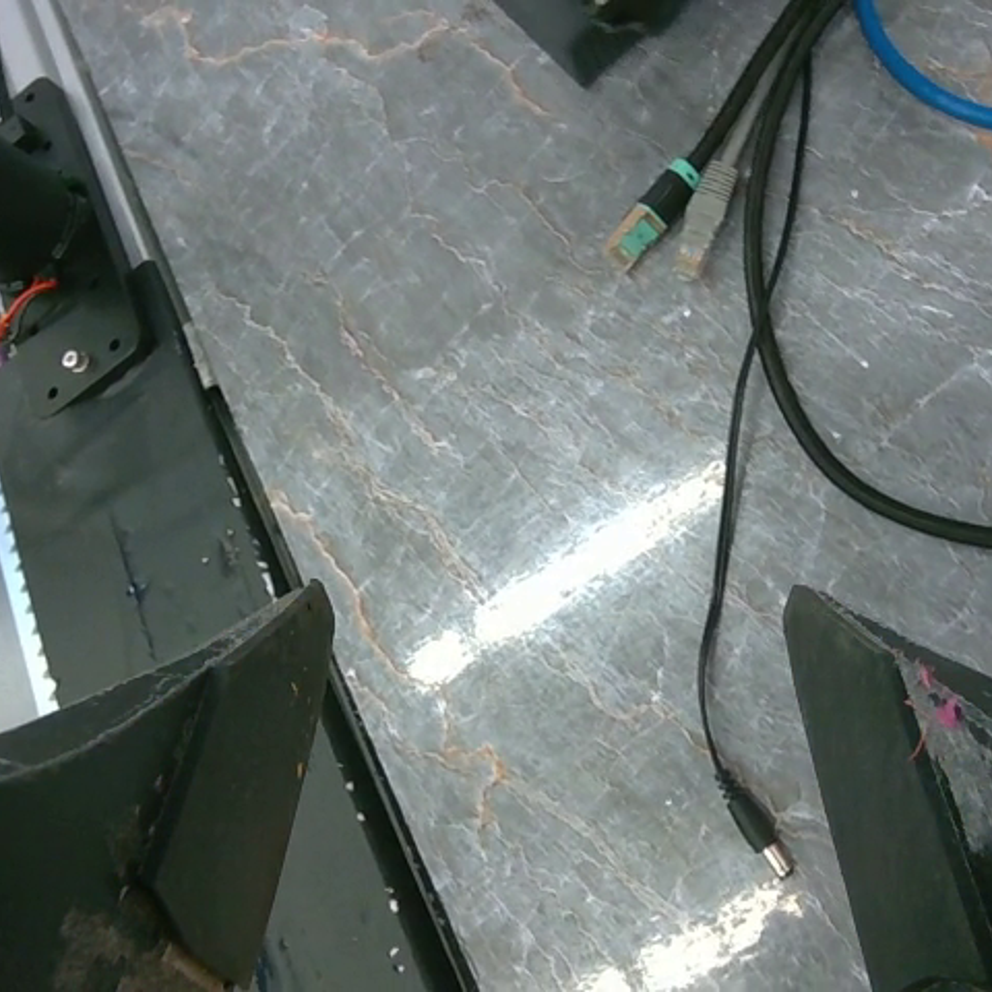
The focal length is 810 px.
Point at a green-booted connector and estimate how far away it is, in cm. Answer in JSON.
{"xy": [666, 197], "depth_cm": 29.1}
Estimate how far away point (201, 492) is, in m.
0.345
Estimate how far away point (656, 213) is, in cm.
29.1
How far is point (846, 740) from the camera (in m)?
0.119
